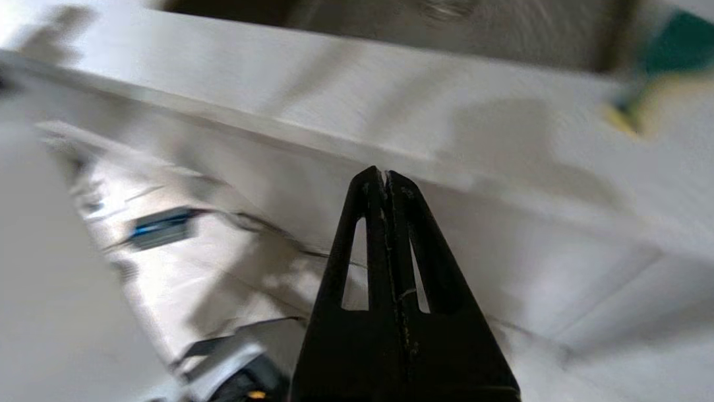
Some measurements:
Depth-wise, which is further back, pixel (138,13) or pixel (487,108)? Pixel (138,13)
I'd like the distance from the camera to pixel (693,192). ~0.279 m
How far back from the lens is pixel (339,59)? ~0.399 m
From where this photo was taken, how far away is pixel (606,115)? ~0.313 m
